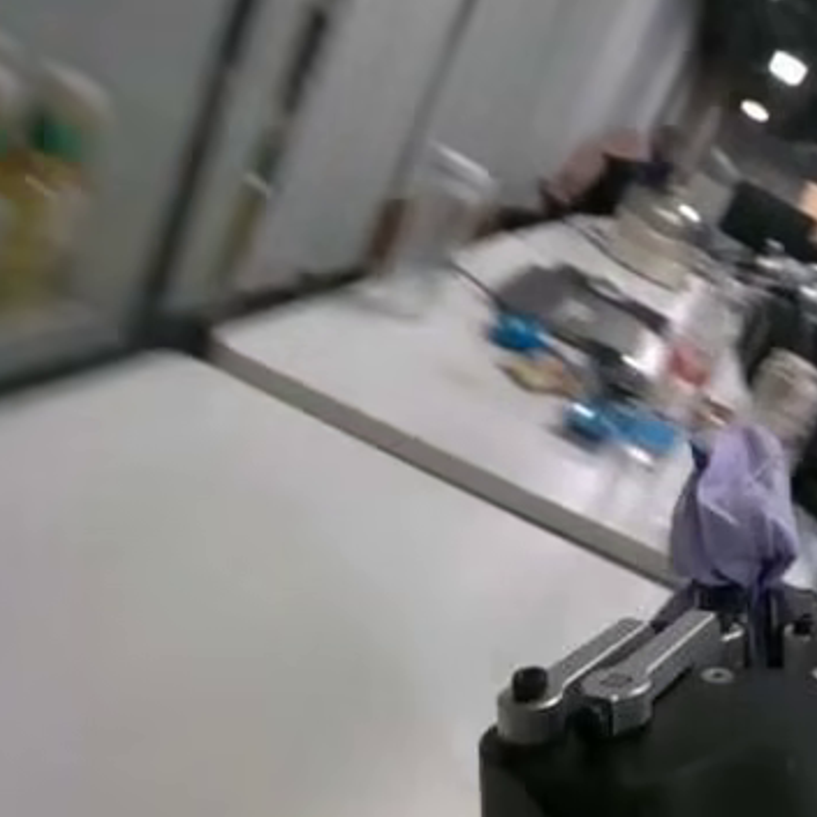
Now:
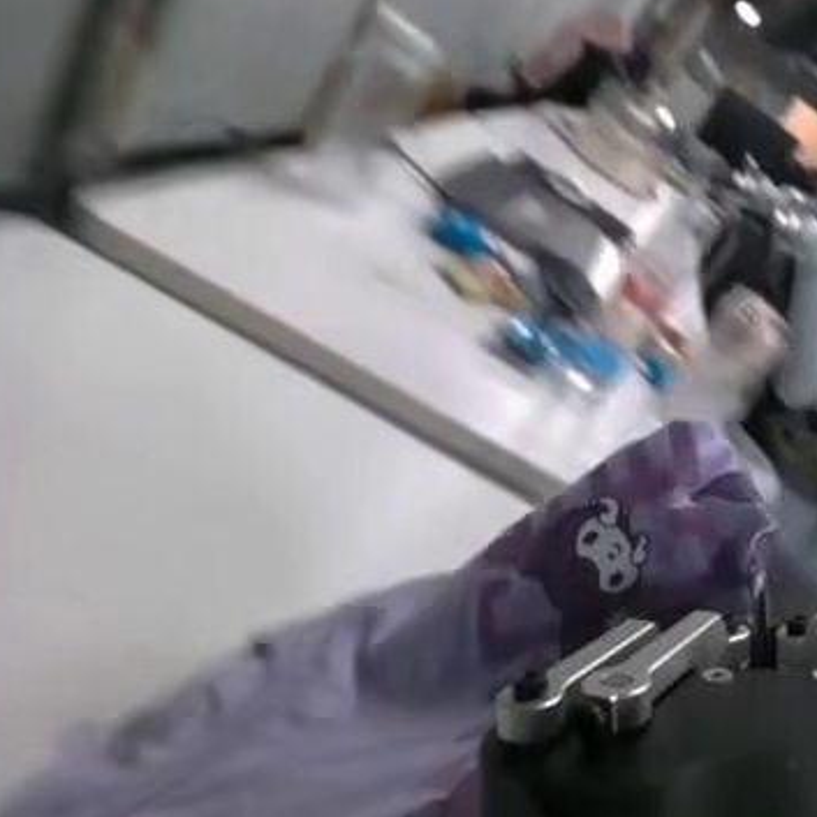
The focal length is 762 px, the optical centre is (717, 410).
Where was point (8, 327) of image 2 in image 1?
[179, 441]
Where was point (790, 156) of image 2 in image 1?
[810, 236]
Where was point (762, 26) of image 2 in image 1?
[770, 121]
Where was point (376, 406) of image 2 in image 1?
[466, 488]
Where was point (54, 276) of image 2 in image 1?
[205, 398]
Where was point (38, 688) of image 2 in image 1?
[243, 715]
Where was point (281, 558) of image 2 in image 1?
[408, 614]
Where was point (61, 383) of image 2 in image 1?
[222, 481]
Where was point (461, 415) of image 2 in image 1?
[541, 490]
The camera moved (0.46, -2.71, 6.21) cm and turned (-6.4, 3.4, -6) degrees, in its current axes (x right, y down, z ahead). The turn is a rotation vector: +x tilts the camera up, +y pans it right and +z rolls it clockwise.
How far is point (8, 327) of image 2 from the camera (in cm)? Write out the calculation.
In image 1: (179, 441)
Lens distortion: too large to triangulate
Estimated depth: about 41.2 cm
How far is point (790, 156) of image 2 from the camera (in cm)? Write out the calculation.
In image 1: (810, 236)
Lens distortion: small
Corrected for the turn = (810, 236) rotated by (6.4, -3.4, 6) degrees = (789, 154)
Shift in y = 154 - 156 = -2 px, too small to triangulate
Estimated depth: about 403.1 cm
